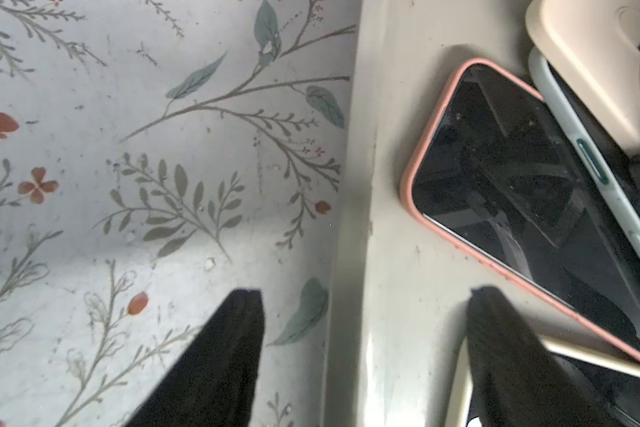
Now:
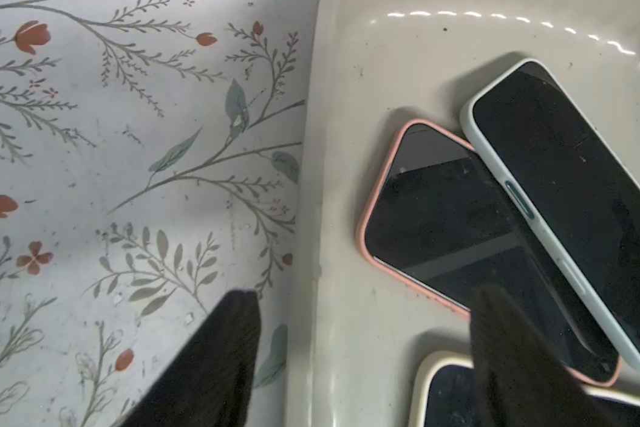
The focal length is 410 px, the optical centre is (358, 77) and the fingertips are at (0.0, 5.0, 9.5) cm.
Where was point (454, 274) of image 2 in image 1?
[509, 240]
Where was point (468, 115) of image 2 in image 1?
[538, 56]
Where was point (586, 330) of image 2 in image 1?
out of view
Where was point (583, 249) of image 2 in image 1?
out of view
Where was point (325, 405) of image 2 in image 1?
[360, 369]
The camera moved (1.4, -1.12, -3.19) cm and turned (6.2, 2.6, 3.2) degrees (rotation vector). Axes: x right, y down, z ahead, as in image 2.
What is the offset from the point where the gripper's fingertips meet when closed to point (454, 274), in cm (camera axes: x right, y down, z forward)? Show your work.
Same point in image 1: (509, 240)
Lens distortion: small
With the camera's turn undone = (509, 240) rotated by (-6.2, -2.6, -3.2) degrees = (505, 282)
Disparity in x = 505 - 454 = 51 px
Pixels from centre = 505 - 358 = 147 px
Depth = (focal length · move right - pixels from centre · move ahead) / disparity = (410 · 1.4 - 147 · (-3.19)) / 51 = (574 - (-468.93)) / 51 = 1042.93 / 51 = 20.4 cm
Right of the camera ≈ 4.8 cm
Down from the camera ≈ 9.2 cm
From the fingertips = (right, down, depth) - fingertips = (4.8, 9.2, 20.4) - (0.0, 5.0, 9.5) = (4.8, 4.2, 10.9) cm
Would the fingertips close on that exact spot? no
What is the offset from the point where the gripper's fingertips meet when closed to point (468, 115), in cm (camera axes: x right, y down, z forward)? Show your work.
Same point in image 1: (538, 56)
Lens distortion: small
With the camera's turn undone = (538, 56) rotated by (-6.2, -2.6, -3.2) degrees = (516, 91)
Disparity in x = 516 - 468 = 48 px
Pixels from centre = 516 - 358 = 158 px
Depth = (focal length · move right - pixels from centre · move ahead) / disparity = (410 · 1.4 - 158 · (-3.19)) / 48 = (574 - (-504.02)) / 48 = 1078.02 / 48 = 22.5 cm
Right of the camera = (x - centre x) · depth / focal length = (468 - 358) · 22.5 / 410 = 6.0 cm
Down from the camera = (y - centre y) · depth / focal length = (115 - 77) · 22.5 / 410 = 2.1 cm
From the fingertips = (right, down, depth) - fingertips = (6.0, 2.1, 22.5) - (0.0, 5.0, 9.5) = (6.0, -2.9, 13.0) cm
Would the fingertips close on that exact spot? no
